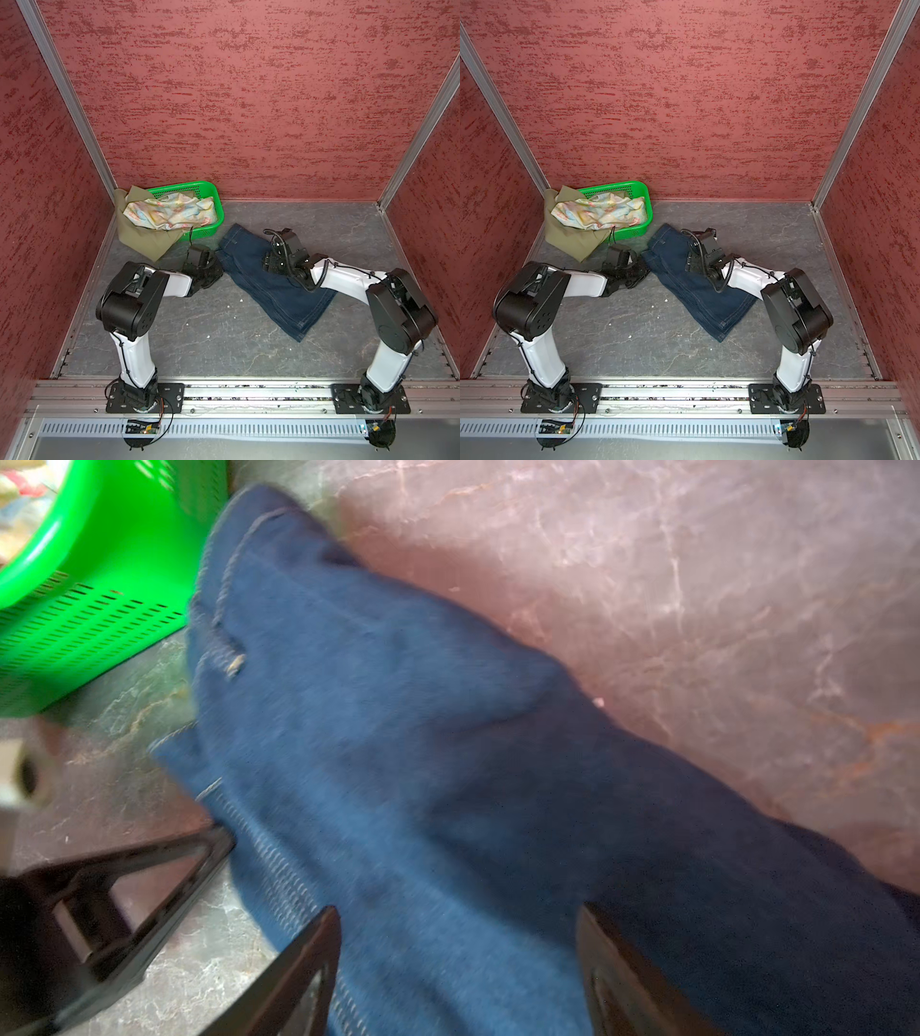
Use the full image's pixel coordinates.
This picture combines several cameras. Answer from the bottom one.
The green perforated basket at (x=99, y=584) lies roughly 0.26m from the fingertips.
